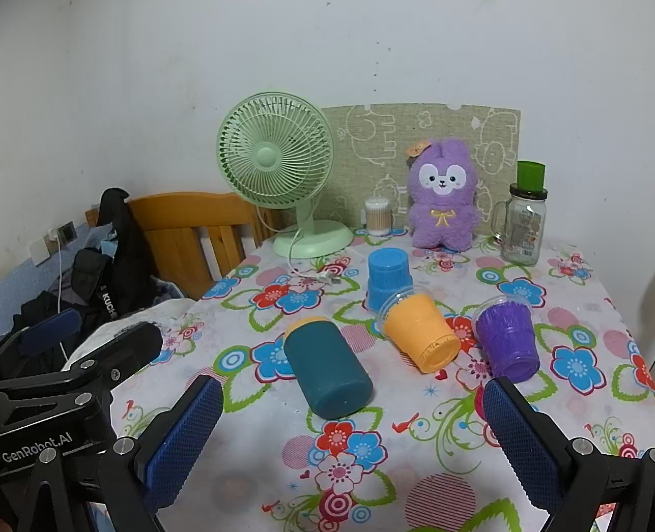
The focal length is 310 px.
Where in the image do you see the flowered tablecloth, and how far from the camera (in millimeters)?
(274,474), 233 millimeters

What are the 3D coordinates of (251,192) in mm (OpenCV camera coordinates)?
(-142, -136, 558)

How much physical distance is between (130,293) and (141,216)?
0.263 m

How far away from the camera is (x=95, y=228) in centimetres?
93.8

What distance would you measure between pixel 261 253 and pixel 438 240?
370 millimetres

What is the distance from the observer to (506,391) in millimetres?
88

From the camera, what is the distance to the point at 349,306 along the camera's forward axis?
455 mm

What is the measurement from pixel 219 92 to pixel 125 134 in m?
0.442

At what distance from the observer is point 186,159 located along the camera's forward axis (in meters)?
0.812

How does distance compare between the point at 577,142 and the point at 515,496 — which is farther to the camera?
the point at 577,142

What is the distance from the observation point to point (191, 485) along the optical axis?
0.726ft

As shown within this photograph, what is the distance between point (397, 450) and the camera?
241 millimetres

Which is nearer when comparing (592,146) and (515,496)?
(515,496)

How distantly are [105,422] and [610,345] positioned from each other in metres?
0.503

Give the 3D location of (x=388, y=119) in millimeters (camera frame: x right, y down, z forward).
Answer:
(123, -312, 604)

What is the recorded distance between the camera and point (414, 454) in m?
0.234

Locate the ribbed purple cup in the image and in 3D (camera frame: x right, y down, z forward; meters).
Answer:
(507, 343), at (0.182, 0.077, 0.272)

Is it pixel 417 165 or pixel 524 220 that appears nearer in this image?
pixel 524 220

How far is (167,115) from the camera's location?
762 millimetres

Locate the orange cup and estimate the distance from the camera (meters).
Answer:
[421, 331], 0.309 meters
